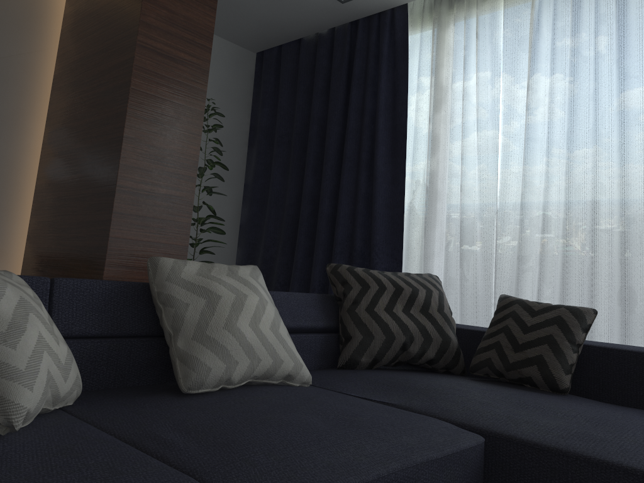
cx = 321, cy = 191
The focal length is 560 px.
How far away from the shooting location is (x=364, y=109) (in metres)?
3.88

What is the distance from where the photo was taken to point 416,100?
368cm

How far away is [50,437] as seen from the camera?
3.62ft

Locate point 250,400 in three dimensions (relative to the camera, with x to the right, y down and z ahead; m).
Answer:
(-0.19, 0.56, 1.49)

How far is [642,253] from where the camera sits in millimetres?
2671

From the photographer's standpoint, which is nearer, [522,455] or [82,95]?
[522,455]

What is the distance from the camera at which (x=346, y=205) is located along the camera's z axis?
3.84 meters

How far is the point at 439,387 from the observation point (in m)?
1.86

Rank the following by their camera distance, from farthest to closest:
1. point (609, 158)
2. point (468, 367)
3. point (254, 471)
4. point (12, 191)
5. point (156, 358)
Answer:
point (12, 191)
point (609, 158)
point (468, 367)
point (156, 358)
point (254, 471)

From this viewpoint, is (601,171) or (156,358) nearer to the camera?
(156,358)

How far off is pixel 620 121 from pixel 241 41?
2.96 metres

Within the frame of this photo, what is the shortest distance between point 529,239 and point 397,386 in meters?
1.45

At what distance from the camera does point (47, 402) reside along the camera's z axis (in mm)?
1236

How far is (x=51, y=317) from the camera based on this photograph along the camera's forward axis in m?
1.54

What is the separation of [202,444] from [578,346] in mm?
1538

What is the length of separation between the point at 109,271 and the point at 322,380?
4.14 ft

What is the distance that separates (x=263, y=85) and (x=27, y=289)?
3.50 m

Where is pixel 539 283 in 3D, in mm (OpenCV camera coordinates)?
(1149, 485, 2929)

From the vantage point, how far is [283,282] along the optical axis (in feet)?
13.6

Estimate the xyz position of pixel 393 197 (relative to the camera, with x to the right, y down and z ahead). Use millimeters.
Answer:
(465, 34, 3622)

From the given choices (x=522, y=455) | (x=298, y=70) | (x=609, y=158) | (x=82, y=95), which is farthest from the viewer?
(x=298, y=70)

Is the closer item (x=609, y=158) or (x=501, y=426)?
(x=501, y=426)

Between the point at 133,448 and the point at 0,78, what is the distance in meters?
3.06
